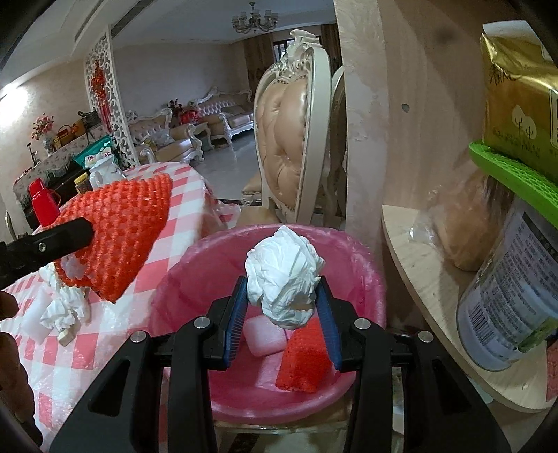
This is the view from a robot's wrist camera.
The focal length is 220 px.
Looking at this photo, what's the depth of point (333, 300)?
Point (333, 300) sits about 9.6 centimeters away.
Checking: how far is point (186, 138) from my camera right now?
Roughly 284.6 centimeters from the viewpoint.
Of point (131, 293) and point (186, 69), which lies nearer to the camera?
It's point (131, 293).
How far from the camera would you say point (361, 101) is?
It's about 22.8 centimeters away.
